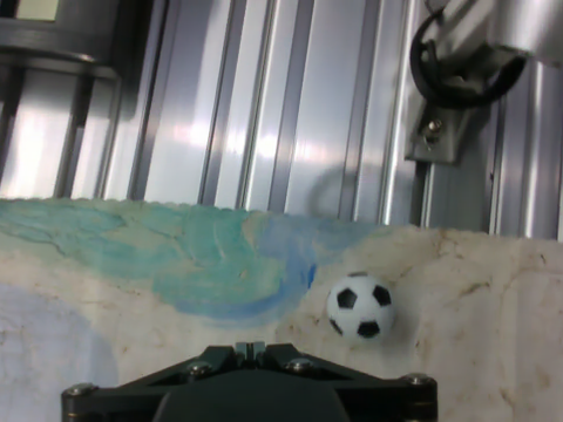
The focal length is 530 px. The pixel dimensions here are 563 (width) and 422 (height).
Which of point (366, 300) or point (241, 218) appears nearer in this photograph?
point (366, 300)

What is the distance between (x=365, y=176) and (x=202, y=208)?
93mm

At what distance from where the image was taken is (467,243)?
298mm

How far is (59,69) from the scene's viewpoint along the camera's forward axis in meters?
0.283

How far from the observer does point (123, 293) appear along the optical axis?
282 mm

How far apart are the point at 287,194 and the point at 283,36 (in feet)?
0.307

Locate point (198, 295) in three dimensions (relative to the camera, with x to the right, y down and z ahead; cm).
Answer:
(-4.5, 4.6, 28.5)

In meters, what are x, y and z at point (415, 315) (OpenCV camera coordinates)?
(0.072, 0.057, 0.290)

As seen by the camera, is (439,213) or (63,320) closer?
(63,320)

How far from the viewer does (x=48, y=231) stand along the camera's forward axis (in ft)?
0.928

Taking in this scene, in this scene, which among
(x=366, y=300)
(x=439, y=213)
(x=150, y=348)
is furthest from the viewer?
(x=439, y=213)

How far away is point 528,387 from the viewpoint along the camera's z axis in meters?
0.289

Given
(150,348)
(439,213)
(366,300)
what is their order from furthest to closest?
1. (439,213)
2. (150,348)
3. (366,300)

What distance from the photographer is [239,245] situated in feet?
0.951

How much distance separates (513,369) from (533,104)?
15.0cm

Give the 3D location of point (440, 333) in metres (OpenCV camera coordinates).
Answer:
(0.085, 0.066, 0.290)

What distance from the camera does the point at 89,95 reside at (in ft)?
0.981

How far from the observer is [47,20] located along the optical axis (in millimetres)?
249

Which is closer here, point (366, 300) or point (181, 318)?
point (366, 300)

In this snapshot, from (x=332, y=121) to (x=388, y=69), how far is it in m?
0.046

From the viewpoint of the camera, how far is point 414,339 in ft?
0.947

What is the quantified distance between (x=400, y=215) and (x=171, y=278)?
131 millimetres

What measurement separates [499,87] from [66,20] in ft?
0.702
